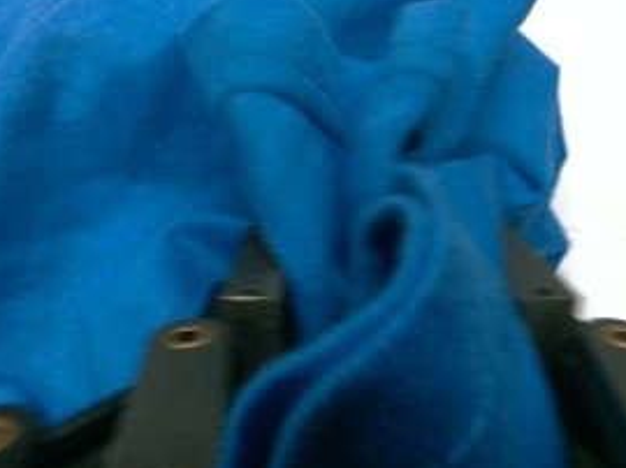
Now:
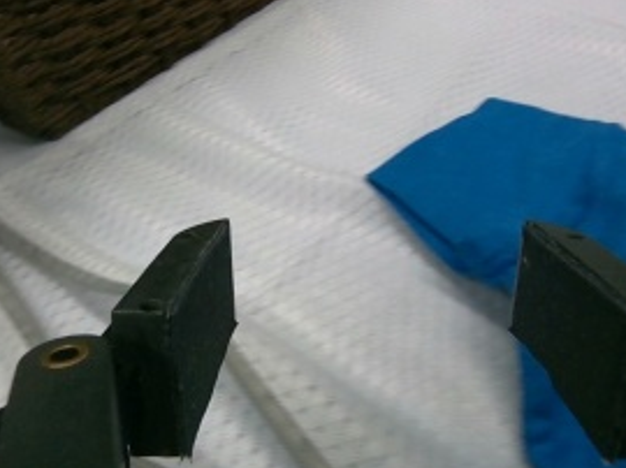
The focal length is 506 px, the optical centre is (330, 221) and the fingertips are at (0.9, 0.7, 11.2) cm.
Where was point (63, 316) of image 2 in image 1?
out of view
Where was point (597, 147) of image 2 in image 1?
[32, 6]
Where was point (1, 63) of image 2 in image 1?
out of view
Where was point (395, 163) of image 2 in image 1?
out of view
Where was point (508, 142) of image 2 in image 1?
out of view
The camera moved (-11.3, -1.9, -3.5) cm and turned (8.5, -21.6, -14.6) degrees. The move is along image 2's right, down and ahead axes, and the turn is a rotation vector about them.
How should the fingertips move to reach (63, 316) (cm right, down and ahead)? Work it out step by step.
Same point in image 1: out of view, so can't triangulate
Depth by eye ≈ 18.7 cm
Right of the camera = (x - centre x) * depth / focal length = (63 - 330) * 18.7 / 506 = -9.9 cm
Down from the camera = (y - centre y) * depth / focal length = (316 - 221) * 18.7 / 506 = 3.5 cm
Offset = (right, down, depth) - fingertips = (-9.9, 3.5, 18.7) - (0.9, 0.7, 11.2) = (-10.8, 2.8, 7.5) cm
If I closed now, would that point be between the fingertips? no
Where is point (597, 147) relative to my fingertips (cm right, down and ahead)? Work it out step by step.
Same point in image 1: (32, 6)
Lens distortion: small
Corrected for the turn = (32, 6) rotated by (-8.5, 21.6, 14.6) degrees = (301, 74)
Disparity in x = 301 - 597 = -296 px
Pixels from centre = 301 - 330 = -29 px
Depth = (focal length * move right - pixels from centre * move ahead) / disparity = (506 * (-11.3) - (-29) * (-3.5)) / (-296) = (-5717.8 - 101.5) / (-296) = -5819.3 / (-296) = 19.7 cm
Right of the camera = (x - centre x) * depth / focal length = (597 - 330) * 19.7 / 506 = 10.4 cm
Down from the camera = (y - centre y) * depth / focal length = (147 - 221) * 19.7 / 506 = -2.9 cm
Offset = (right, down, depth) - fingertips = (10.4, -2.9, 19.7) - (0.9, 0.7, 11.2) = (9.5, -3.6, 8.5) cm
If I closed now, would that point be between the fingertips? no
